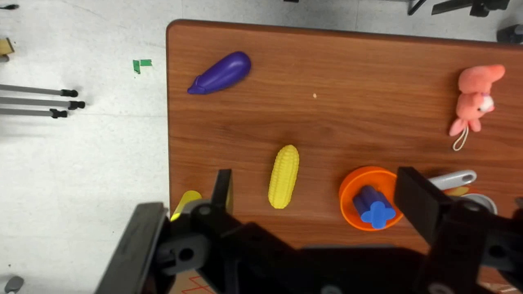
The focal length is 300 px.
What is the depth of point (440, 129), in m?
0.40
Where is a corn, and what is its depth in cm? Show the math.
Pixel: (283, 177)
Edge pixels: (277, 208), (290, 144)
Apparent size = √((290 − 277)² + (208 − 144)²) = 65 px
Actual size ≈ 8.9 cm
Distance = focal length × actual size / apparent size = 300 × 8.9 / 65 = 41.1 cm
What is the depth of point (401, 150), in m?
0.41
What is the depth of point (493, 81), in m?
0.37
